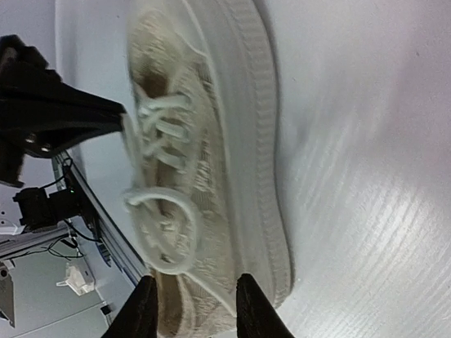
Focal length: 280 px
**Question:** I need the approach-axis distance from the fingertips to the shoe at (202, 203). (in mm)
**Answer:** 46

